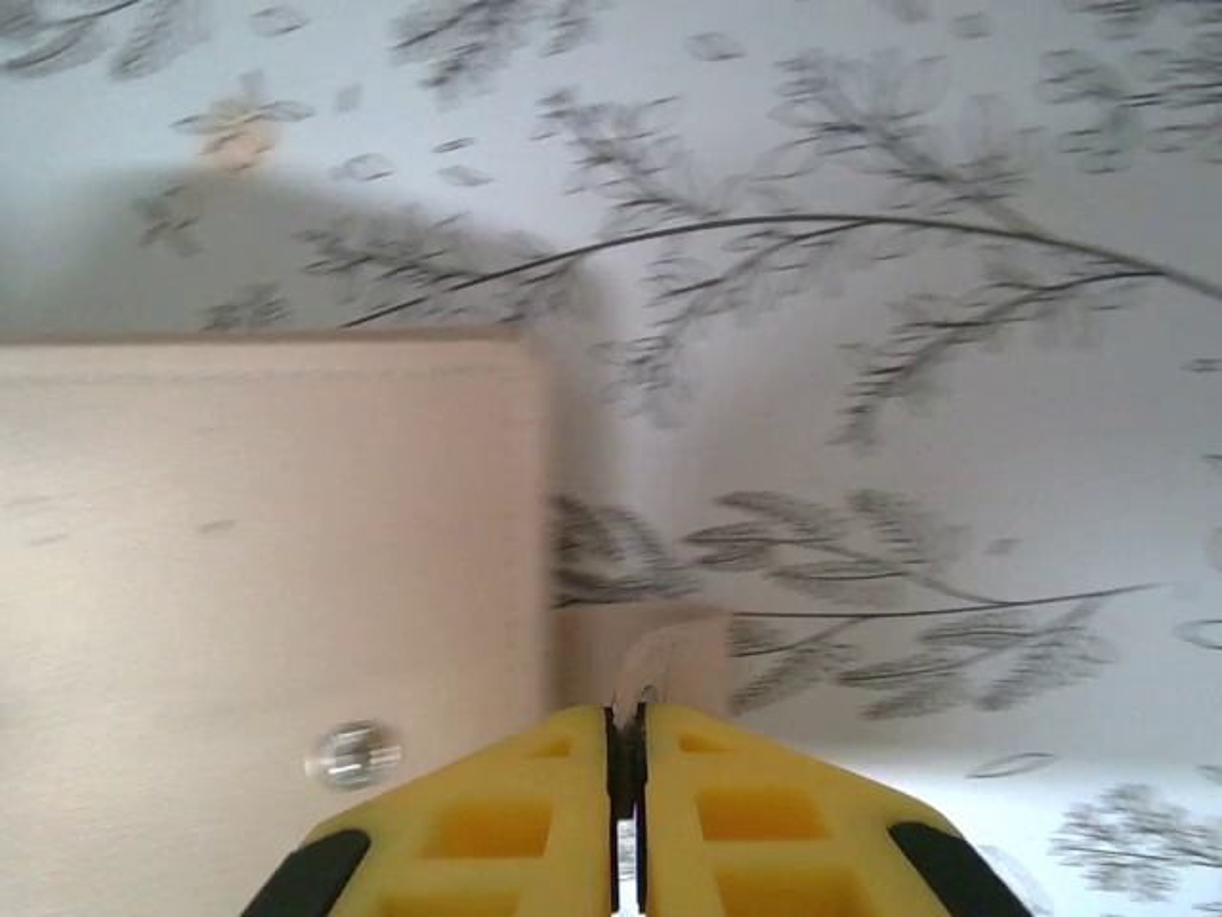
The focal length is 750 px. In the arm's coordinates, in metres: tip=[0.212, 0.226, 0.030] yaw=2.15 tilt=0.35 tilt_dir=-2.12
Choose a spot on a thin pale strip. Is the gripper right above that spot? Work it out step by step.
Thin pale strip: at (640, 669)
Spot straight below the gripper: (641, 685)
Gap right in the image ≈ 0.000 m
Gap up in the image ≈ 0.002 m
Image right, in the arm's axes = (cos(yaw), sin(yaw)) = (cos(2.15), sin(2.15)) = (-0.547, 0.837)
Image up, in the arm's axes = (-sin(yaw), cos(yaw)) = (-0.837, -0.547)
Move = gap right × image right + gap up × image up = 0.000 × (-0.547, 0.837) + 0.002 × (-0.837, -0.547) = (-0.002, -0.001) m
New position = tip + move = (0.212, 0.226) + (-0.002, -0.001) = (0.210, 0.225) m
Length of the move = √((-0.002)² + (-0.001)²) = 0.002 m
Lined up (within 0.02 m)? 0.002 < 0.02, so yes
